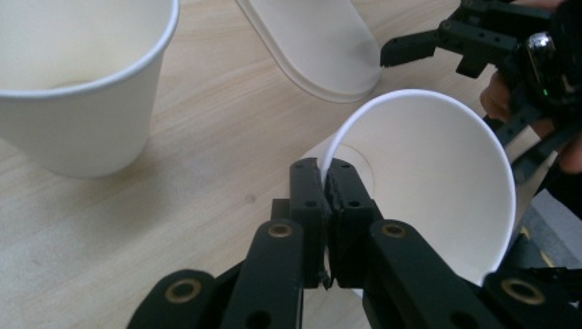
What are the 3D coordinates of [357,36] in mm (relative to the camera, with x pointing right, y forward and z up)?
(57, 255, 111)

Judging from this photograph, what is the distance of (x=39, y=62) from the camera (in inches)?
5.92

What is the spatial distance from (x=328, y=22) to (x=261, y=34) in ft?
0.203

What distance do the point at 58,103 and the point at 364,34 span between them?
24.2 cm

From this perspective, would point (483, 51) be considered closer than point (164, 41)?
No

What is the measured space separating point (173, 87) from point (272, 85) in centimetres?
6.7

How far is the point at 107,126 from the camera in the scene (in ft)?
0.340

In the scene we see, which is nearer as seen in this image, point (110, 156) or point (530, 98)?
point (110, 156)

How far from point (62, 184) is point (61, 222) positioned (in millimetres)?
19

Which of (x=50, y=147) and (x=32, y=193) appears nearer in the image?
(x=50, y=147)

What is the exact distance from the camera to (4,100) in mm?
70

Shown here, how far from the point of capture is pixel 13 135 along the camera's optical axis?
9.3 centimetres

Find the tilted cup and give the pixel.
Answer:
(424, 178)

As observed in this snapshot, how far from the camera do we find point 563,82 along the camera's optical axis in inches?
6.66

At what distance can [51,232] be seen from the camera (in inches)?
5.38

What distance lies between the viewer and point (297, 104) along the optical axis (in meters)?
0.217

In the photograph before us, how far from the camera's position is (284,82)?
0.219m

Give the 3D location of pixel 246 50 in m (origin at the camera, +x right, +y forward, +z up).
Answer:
(-0.032, 0.215, 0.083)
